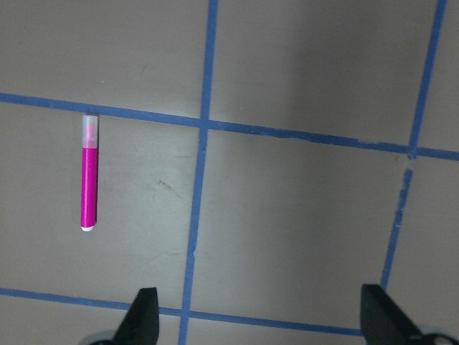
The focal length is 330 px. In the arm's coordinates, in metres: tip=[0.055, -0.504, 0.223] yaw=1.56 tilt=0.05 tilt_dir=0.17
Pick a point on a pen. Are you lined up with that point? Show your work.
Pen: at (88, 180)
Spot straight below the gripper: (241, 189)
Error right in the picture ~ -0.176 m
Error up in the picture ~ 0.016 m
Picture right, in the arm's axes = (cos(yaw), sin(yaw)) = (cos(1.56), sin(1.56)) = (0.011, 1.000)
Picture up, in the arm's axes = (-sin(yaw), cos(yaw)) = (-1.000, 0.011)
Move = error right * picture right + error up * picture up = -0.176 * (0.011, 1.000) + 0.016 * (-1.000, 0.011) = (-0.018, -0.176) m
New position = tip + move = (0.055, -0.504) + (-0.018, -0.176) = (0.037, -0.680) m
Distance to move = sqrt((-0.018)**2 + (-0.176)**2) = 0.177 m
Lined up (within 0.02 m)? 0.177 >= 0.02, so no
